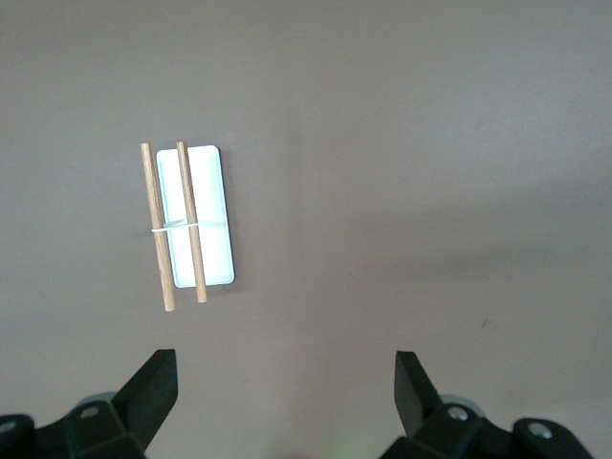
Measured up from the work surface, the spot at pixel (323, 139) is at 0 cm.
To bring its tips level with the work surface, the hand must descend 50 cm.
